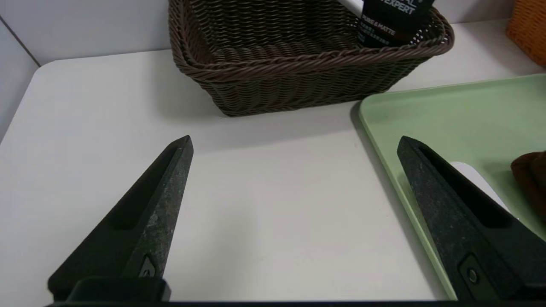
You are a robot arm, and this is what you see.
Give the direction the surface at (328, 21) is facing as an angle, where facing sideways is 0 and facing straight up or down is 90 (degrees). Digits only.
6
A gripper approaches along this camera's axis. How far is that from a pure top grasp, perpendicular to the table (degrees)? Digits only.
35
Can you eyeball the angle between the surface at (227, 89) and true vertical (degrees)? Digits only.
27
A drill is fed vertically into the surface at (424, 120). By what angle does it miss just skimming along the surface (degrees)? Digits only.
89
